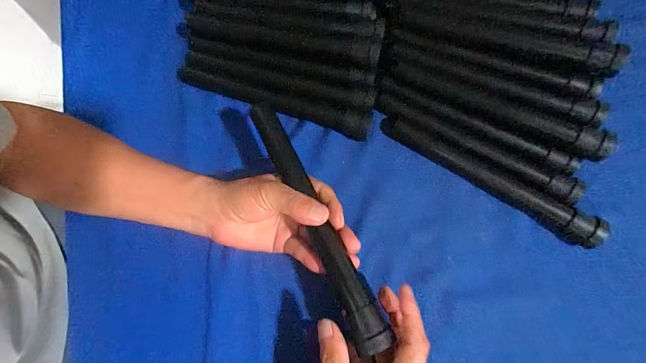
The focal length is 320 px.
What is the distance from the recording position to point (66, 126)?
322mm

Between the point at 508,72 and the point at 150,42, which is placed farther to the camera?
the point at 150,42

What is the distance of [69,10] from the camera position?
448 mm

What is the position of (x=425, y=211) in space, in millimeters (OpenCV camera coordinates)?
(118, 35, 368)

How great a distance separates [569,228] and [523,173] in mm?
73

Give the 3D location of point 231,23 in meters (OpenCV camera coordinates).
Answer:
(-0.119, -0.206, 0.419)

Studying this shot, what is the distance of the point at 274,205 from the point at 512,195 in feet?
0.897

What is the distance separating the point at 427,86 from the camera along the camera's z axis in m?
0.400

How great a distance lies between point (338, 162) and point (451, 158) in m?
0.137

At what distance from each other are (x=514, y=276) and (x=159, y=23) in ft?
1.790

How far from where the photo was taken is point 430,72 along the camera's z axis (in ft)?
1.310

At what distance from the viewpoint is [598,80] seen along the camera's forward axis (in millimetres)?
357

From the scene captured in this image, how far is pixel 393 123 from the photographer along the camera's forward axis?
39.9cm

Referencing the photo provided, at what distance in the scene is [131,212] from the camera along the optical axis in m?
0.322

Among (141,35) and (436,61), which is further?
(141,35)

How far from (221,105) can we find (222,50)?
0.072m

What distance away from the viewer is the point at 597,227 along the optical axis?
33.3 cm

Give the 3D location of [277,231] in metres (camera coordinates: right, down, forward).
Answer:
(-0.045, 0.050, 0.319)

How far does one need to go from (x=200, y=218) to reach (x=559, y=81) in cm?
42.4

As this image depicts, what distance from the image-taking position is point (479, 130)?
389mm

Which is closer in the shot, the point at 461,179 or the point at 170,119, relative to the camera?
the point at 461,179
